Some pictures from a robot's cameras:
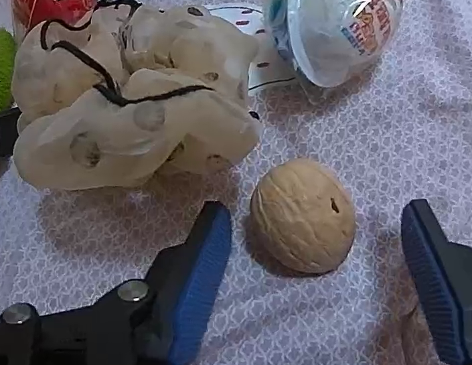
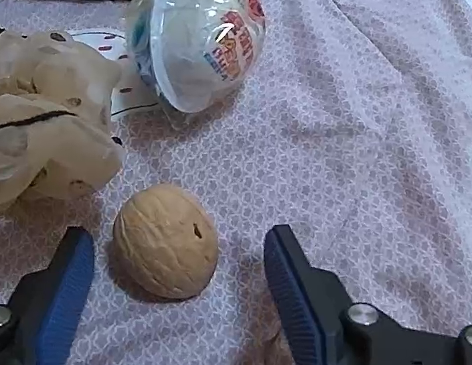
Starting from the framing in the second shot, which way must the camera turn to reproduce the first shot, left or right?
left
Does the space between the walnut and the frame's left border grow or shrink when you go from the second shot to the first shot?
grow
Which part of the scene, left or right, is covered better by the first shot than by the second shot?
left
